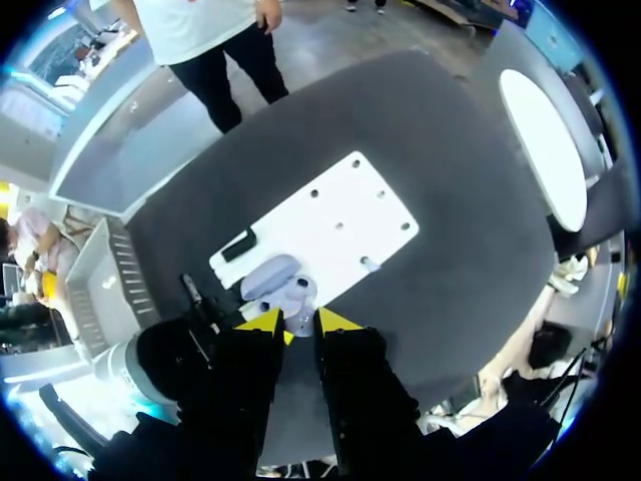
Question: Say the depth of the spot at pixel (278, 211). Answer in a sentence.
Answer: Looking through the camera, the spot at pixel (278, 211) is about 31 centimeters away.

Question: Compare the depth of the spot at pixel (297, 392) and the spot at pixel (141, 162); which is closer to the camera? Answer in a sentence.
Answer: The nearer to the camera, of the spot at pixel (297, 392) and the spot at pixel (141, 162), is the spot at pixel (297, 392).

Question: distance from camera to the spot at pixel (234, 254)? Answer in a sentence.
Answer: The depth at the spot at pixel (234, 254) is 29 centimeters.

Question: Using depth, how far is the spot at pixel (345, 172) from the spot at pixel (141, 162)? Answer in a sentence.
Answer: The direct distance between the spot at pixel (345, 172) and the spot at pixel (141, 162) works out to 164 centimeters.

Question: Tell me how far into the scene the spot at pixel (427, 206) sits, measured from the camera. Answer in a sentence.
Answer: The camera's distance to the spot at pixel (427, 206) comes out to 29 centimeters.

Question: Quick one: depth of the spot at pixel (345, 172)? Answer in a sentence.
Answer: In camera coordinates, the spot at pixel (345, 172) has a depth of 31 centimeters.

Question: For this image, determine the depth of the spot at pixel (228, 266). Answer in a sentence.
Answer: From the lens, the spot at pixel (228, 266) is about 31 centimeters away.

